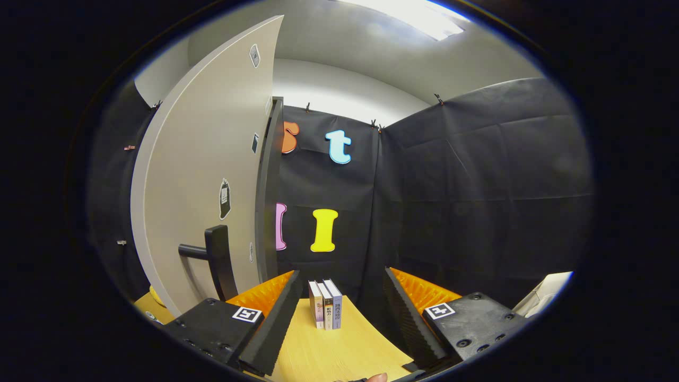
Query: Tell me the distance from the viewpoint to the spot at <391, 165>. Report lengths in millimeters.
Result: 1016
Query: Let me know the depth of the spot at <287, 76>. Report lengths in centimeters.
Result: 100.9
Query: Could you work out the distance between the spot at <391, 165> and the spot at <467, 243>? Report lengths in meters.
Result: 0.687
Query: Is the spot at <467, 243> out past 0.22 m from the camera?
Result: Yes
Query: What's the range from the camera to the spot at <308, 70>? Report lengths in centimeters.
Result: 109.5
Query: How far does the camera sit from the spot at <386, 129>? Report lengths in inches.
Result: 43.3
